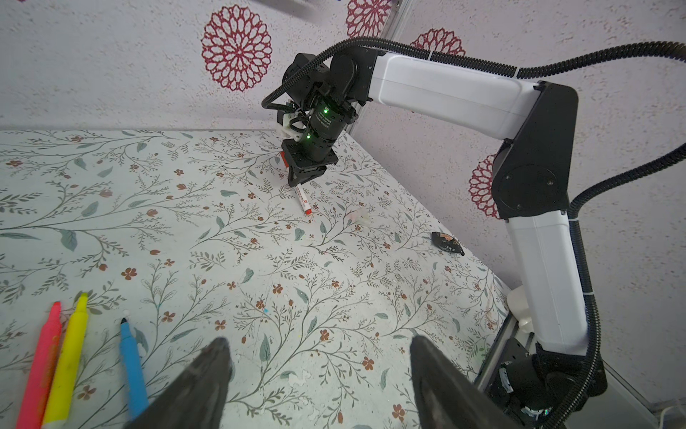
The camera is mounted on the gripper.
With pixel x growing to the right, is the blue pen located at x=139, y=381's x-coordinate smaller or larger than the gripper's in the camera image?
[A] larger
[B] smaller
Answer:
B
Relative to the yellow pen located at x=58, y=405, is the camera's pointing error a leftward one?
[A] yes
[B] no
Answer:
B
